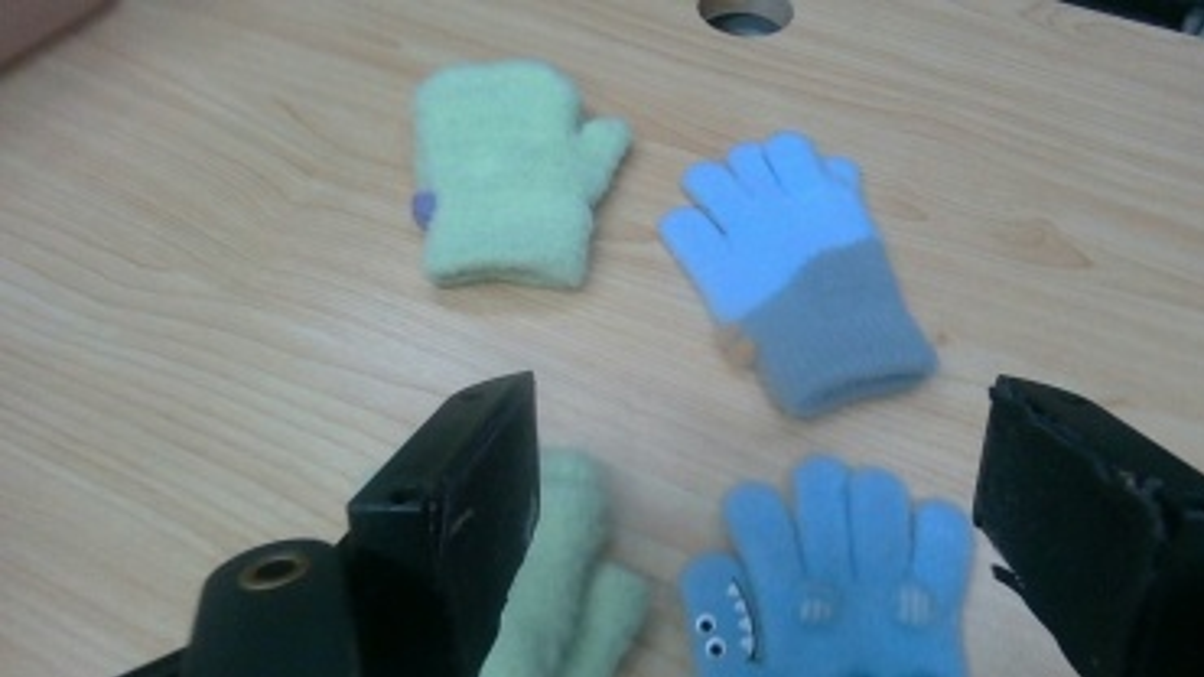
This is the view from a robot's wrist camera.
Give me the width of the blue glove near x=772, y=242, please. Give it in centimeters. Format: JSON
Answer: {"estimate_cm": 6.8}
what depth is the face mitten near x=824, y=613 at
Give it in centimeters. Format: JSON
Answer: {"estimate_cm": 19.7}
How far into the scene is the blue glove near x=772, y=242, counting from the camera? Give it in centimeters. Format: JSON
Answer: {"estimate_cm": 26.7}
